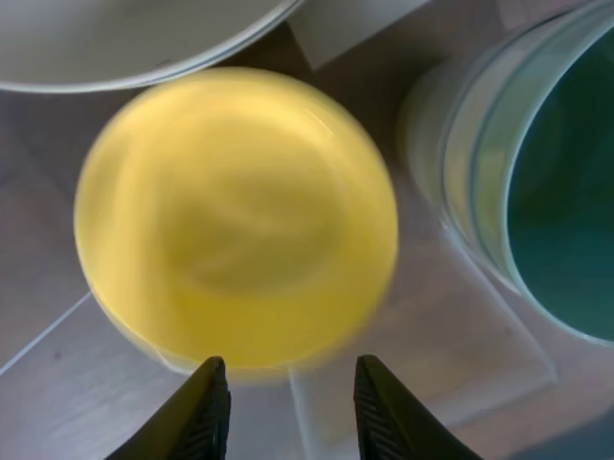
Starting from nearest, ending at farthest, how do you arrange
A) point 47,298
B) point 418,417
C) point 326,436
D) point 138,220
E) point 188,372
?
point 418,417 < point 138,220 < point 47,298 < point 188,372 < point 326,436

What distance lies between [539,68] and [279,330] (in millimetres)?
148

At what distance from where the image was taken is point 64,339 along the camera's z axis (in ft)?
0.750

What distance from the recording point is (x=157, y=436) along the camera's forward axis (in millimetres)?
60

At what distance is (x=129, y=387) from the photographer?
0.243 metres

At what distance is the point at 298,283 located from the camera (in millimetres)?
204

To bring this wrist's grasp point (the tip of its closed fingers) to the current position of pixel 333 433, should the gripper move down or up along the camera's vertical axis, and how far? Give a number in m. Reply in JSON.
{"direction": "down", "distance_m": 0.097}

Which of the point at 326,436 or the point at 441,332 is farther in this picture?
the point at 326,436

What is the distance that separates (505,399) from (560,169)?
0.171m

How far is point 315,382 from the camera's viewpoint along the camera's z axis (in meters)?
0.250

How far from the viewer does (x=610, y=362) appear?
261mm

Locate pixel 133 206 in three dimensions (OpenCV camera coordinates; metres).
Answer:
(-0.074, -0.010, 0.176)

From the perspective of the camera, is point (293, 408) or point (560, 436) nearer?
point (293, 408)

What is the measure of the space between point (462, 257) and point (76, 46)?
0.659 ft

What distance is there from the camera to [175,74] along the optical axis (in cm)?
11.1

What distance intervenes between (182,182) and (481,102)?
130 mm

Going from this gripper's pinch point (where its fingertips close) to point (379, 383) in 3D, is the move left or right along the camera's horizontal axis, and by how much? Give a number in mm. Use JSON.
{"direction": "right", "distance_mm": 17}

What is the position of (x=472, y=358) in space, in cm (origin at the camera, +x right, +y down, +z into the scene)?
(10.0, 7.8, 25.2)

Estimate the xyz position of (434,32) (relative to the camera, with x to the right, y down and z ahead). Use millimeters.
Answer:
(57, -89, 188)

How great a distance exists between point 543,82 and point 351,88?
124 millimetres

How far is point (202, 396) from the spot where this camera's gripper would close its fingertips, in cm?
2.7

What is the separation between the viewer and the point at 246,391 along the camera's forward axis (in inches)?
9.81

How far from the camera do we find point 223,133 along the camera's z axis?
180mm

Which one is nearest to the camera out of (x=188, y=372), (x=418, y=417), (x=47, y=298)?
(x=418, y=417)

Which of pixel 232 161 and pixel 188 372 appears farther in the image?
pixel 188 372

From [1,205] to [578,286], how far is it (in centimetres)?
24.4

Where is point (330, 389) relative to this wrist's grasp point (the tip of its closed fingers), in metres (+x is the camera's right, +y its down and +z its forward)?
(0.018, 0.063, 0.158)
